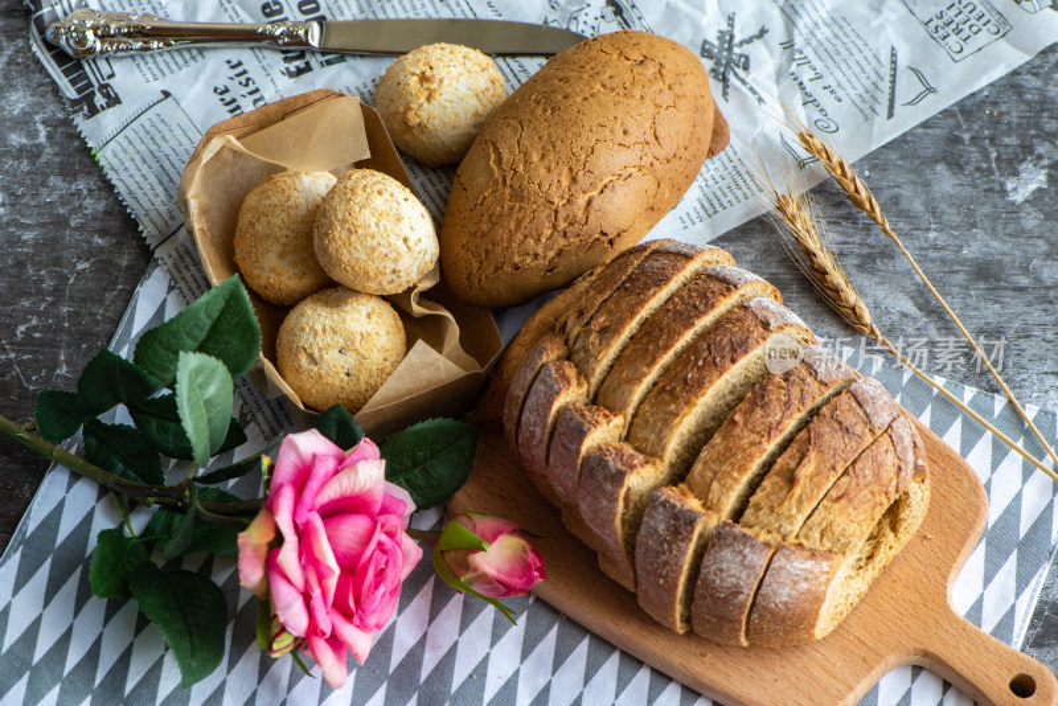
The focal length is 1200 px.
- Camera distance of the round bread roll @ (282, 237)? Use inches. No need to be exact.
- ~22 inches.
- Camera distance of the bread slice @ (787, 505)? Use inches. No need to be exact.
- ~20 inches.
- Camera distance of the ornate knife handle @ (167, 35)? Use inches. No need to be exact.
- ~25 inches.
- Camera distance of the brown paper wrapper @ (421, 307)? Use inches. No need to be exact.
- ~23 inches.
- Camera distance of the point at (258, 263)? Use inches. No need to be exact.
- ~22 inches.
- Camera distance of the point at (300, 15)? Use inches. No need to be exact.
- ~26 inches.
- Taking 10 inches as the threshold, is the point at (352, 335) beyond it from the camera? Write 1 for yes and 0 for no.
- 1
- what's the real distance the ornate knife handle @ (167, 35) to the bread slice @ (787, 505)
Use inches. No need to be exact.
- ~16 inches.
